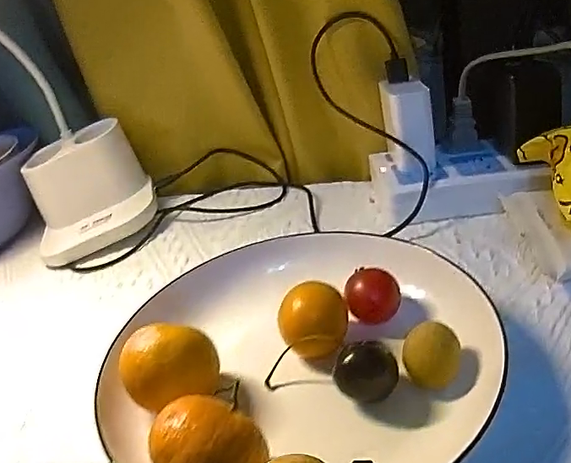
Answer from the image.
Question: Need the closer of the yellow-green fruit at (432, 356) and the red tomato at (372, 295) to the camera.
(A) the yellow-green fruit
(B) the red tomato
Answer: A

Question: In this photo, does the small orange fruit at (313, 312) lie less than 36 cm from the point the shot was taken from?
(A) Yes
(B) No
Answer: A

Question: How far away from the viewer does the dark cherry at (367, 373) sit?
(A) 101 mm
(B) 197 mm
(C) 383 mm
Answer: B

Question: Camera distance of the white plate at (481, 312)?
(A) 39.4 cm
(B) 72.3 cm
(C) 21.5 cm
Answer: C

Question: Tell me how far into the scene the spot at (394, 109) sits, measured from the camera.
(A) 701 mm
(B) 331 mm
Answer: B

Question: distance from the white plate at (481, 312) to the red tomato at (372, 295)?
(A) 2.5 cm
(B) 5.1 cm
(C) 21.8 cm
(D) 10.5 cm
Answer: B

